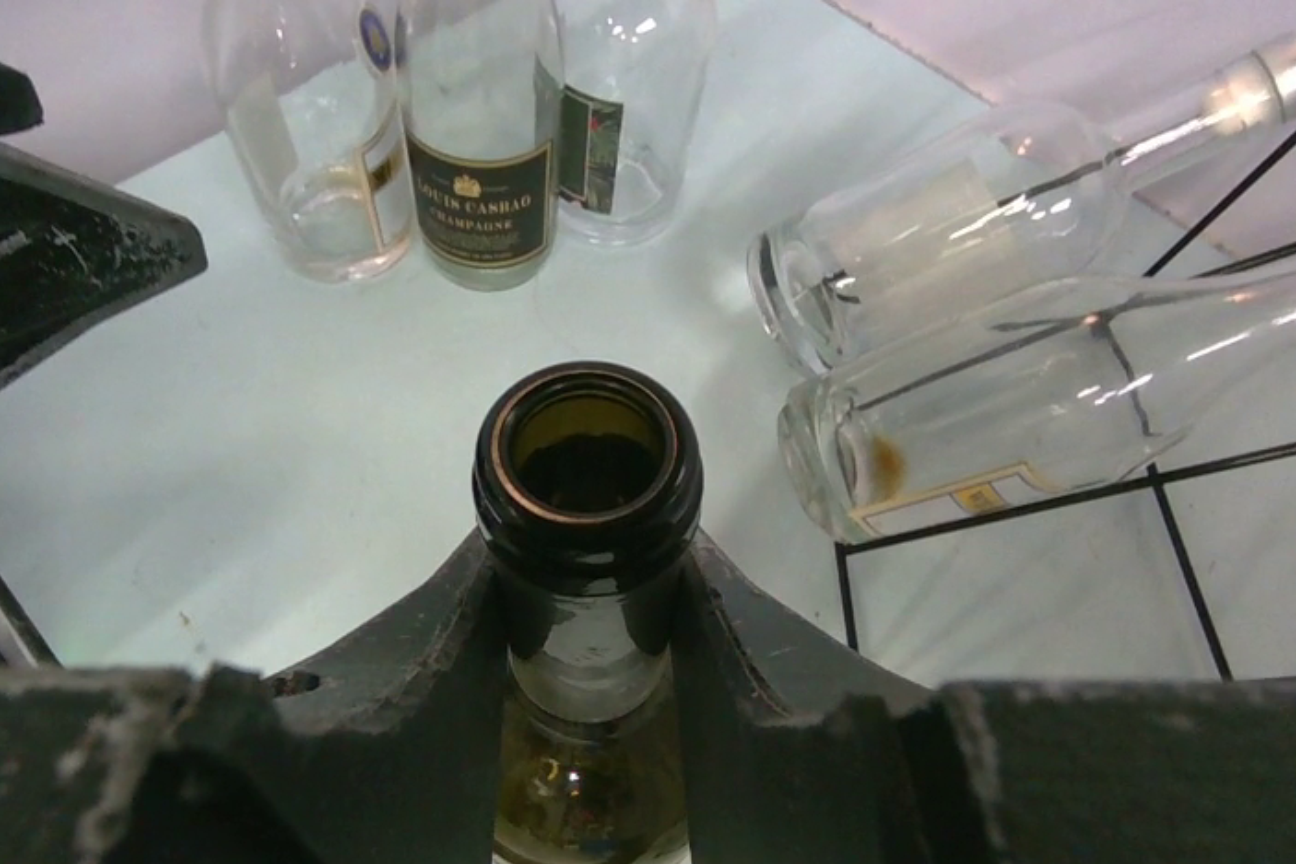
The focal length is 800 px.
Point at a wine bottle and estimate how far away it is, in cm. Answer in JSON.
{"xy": [480, 65], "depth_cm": 35.6}
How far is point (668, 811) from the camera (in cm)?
15.4
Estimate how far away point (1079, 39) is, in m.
0.562
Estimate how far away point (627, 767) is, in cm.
14.9
